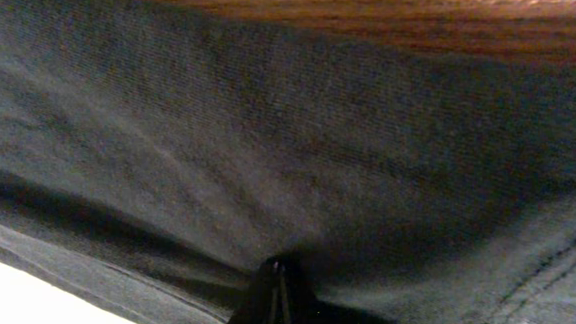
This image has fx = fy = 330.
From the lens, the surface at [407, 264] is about 76 mm away.
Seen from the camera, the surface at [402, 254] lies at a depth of 76 mm.
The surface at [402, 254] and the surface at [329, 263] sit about 20 mm from each other.
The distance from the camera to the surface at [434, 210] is 70 mm.
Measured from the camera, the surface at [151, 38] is 76 mm away.
